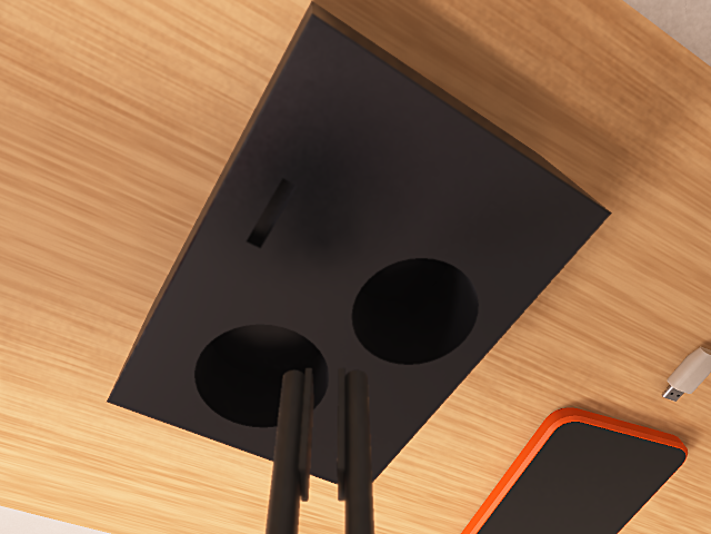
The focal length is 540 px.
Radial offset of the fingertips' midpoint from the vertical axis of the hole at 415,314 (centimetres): 3 cm
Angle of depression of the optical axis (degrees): 61 deg
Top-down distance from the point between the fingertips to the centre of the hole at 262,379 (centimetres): 3 cm
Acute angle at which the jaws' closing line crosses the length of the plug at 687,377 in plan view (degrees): 67 deg
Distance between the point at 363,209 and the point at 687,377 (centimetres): 18 cm
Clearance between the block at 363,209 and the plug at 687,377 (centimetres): 12 cm
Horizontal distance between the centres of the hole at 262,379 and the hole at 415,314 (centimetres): 5 cm
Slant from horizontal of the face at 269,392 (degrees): 90 deg
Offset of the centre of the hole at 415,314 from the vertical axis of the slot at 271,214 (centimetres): 5 cm
